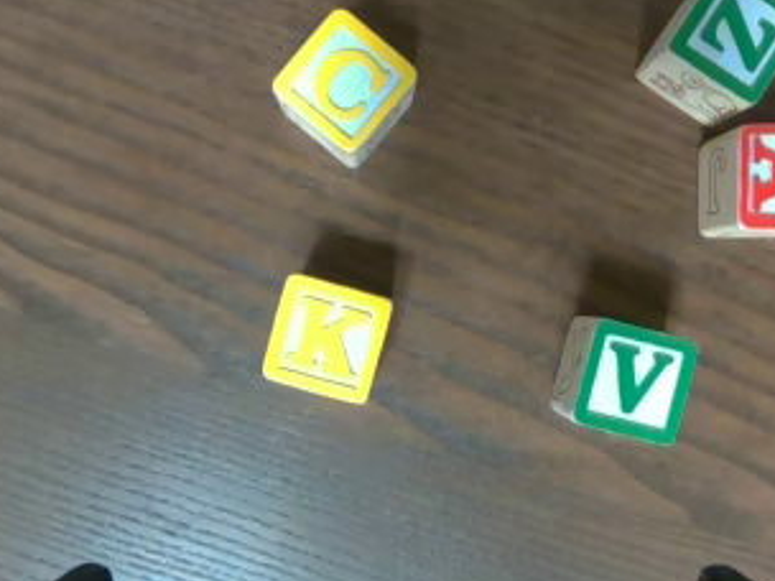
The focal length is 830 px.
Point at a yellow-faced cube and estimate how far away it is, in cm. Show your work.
Position in the image: (330, 324)
Endpoints: (273, 324), (379, 354)
Size in the image = √((379 - 273)² + (354 - 324)²) = 110 px
True size ≈ 3.0 cm
Depth = focal length × true size / size in the image = 830 × 3.0 / 110 = 22.6 cm
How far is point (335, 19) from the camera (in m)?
0.23
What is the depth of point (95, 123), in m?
0.26
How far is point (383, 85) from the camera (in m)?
0.23
